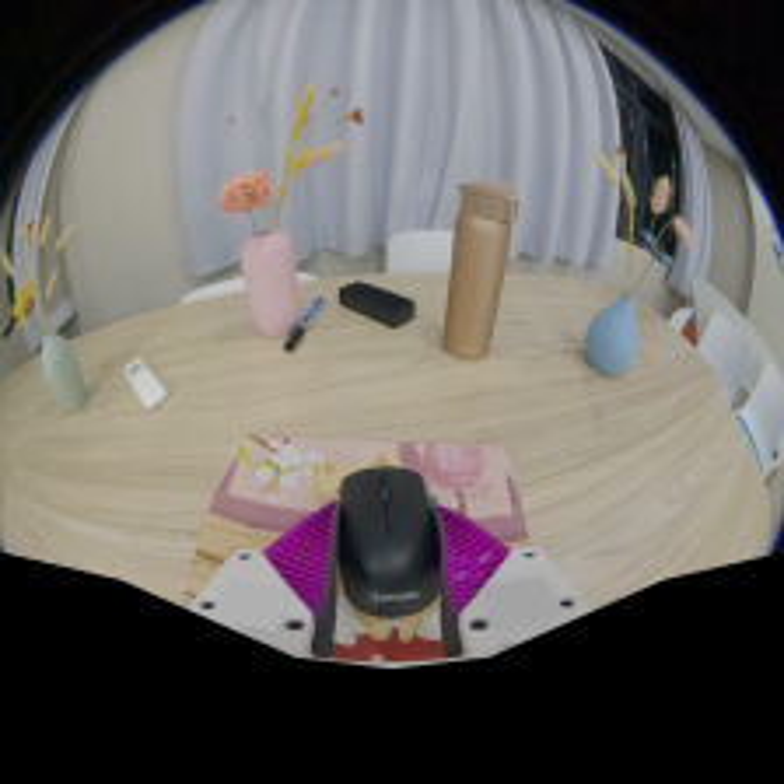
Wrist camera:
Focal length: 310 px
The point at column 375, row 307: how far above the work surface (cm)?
2.3

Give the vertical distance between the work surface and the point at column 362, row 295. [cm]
3.0

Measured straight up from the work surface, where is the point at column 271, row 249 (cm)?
12.9

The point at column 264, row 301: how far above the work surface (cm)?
6.0

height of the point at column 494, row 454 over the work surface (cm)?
0.0

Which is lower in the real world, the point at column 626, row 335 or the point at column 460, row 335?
point at column 460, row 335

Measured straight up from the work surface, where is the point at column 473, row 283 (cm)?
10.3

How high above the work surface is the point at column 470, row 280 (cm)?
10.5

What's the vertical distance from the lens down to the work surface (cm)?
22.1

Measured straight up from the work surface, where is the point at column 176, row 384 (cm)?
0.0

